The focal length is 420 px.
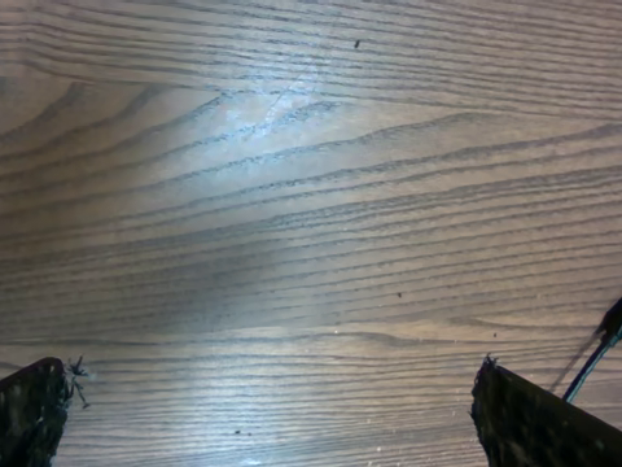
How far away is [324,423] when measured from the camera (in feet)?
0.816

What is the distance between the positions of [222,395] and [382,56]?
196mm

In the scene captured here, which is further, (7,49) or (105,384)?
(105,384)

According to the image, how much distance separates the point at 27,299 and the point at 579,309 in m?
0.325

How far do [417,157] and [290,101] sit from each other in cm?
7.6

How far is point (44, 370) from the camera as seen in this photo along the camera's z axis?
82 millimetres

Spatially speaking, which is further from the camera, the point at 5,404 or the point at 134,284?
the point at 134,284

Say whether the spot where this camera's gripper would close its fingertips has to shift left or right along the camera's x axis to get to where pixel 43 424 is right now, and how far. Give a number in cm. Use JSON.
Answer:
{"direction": "left", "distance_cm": 4.5}

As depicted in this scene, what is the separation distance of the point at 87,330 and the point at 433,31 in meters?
0.229

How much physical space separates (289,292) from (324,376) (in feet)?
0.186

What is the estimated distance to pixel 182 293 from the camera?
0.681 ft

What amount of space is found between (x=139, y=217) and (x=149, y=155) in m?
0.030

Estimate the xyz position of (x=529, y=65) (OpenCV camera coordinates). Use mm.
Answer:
(119, -92, 240)

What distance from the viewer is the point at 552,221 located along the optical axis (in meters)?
0.267

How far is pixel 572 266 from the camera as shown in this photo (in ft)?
0.915

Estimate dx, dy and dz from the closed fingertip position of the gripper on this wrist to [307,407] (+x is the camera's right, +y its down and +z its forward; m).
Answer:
(0.007, 0.067, 0.148)

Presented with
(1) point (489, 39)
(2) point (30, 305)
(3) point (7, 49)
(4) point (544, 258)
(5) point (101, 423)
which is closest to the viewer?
(3) point (7, 49)

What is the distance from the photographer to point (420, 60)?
0.221 metres

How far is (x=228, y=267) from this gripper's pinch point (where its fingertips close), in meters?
0.123

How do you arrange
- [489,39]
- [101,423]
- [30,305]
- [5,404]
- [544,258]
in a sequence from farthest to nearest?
[544,258] > [489,39] > [101,423] > [30,305] > [5,404]

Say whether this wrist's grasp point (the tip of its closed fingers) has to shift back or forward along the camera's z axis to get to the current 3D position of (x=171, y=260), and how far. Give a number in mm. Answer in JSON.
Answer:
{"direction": "forward", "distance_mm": 108}

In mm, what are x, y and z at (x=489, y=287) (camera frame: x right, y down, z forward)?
(107, 32, 263)

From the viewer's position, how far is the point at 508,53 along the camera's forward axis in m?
0.235

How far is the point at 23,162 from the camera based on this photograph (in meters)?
0.175

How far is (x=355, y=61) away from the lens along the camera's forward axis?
21.1 centimetres

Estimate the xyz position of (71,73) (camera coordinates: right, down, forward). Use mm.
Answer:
(-104, -70, 174)

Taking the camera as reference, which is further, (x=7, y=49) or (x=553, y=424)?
(x=7, y=49)
